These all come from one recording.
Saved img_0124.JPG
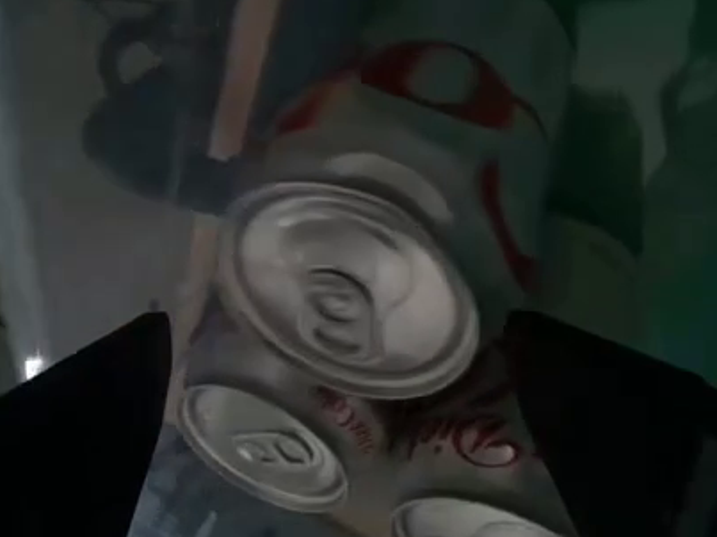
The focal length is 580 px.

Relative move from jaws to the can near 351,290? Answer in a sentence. You'd move 0.2 inches right, 0.2 inches up and 0.4 inches forward.
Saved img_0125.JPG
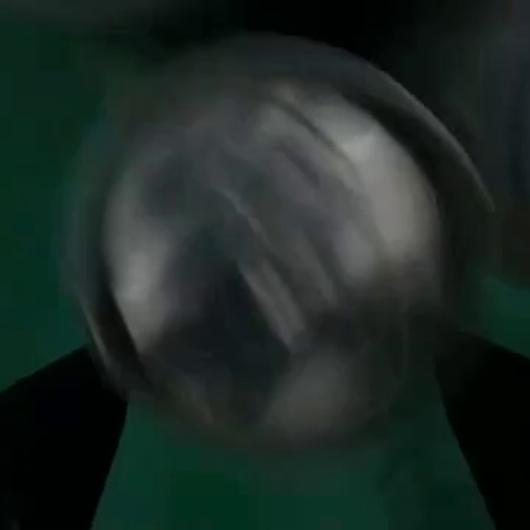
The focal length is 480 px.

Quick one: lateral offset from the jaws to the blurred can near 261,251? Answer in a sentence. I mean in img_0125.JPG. My estimate is 0.2 inches left.
